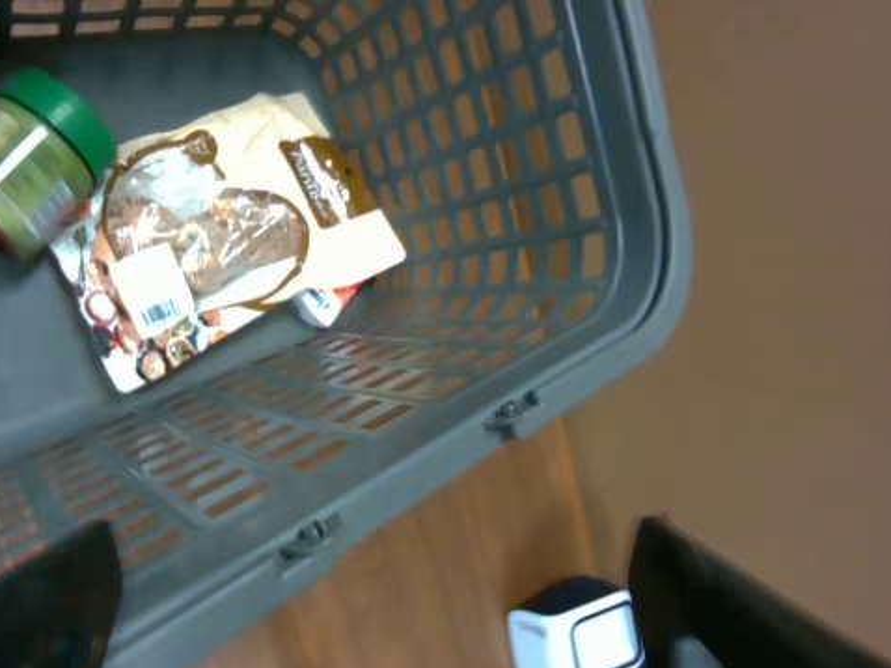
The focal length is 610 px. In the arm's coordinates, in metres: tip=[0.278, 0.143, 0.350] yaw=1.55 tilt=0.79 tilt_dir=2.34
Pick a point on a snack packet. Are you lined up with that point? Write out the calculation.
Snack packet: at (219, 236)
Where the gripper would land, going straight down: (63, 421)
Offset right in the image ≈ 0.084 m
Offset up in the image ≈ 0.122 m
Image right, in the arm's axes = (cos(yaw), sin(yaw)) = (cos(1.55), sin(1.55)) = (0.021, 1.000)
Image up, in the arm's axes = (-sin(yaw), cos(yaw)) = (-1.000, 0.021)
Move = offset right · image right + offset up · image up = 0.084 · (0.021, 1.000) + 0.122 · (-1.000, 0.021) = (-0.120, 0.087) m
Target = tip + move = (0.278, 0.143) + (-0.120, 0.087) = (0.158, 0.230) m
Length of the move = √((-0.120)² + 0.087²) = 0.148 m
Lined up (within 0.02 m)? 0.148 ≥ 0.02, so no
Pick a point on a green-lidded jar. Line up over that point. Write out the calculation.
Green-lidded jar: at (15, 159)
Where the gripper would land, going straight down: (63, 421)
Offset right in the image ≈ -0.037 m
Offset up in the image ≈ 0.137 m
Image right, in the arm's axes = (cos(yaw), sin(yaw)) = (cos(1.55), sin(1.55)) = (0.021, 1.000)
Image up, in the arm's axes = (-sin(yaw), cos(yaw)) = (-1.000, 0.021)
Move = offset right · image right + offset up · image up = -0.037 · (0.021, 1.000) + 0.137 · (-1.000, 0.021) = (-0.138, -0.034) m
Target = tip + move = (0.278, 0.143) + (-0.138, -0.034) = (0.140, 0.109) m
Length of the move = √((-0.138)² + (-0.034)²) = 0.142 m
Lined up before moving (within 0.02 m)? 0.142 ≥ 0.02, so no
